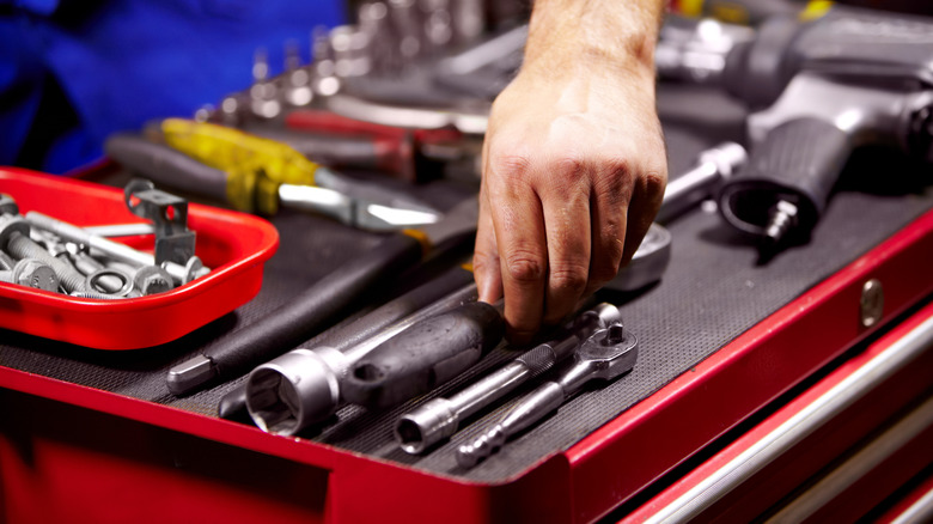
The bolt at (115,249) has a depth from the camera of 66.5 cm.
In the real world, the longest dimension of the bolt at (115,249) is about 9.0 cm.
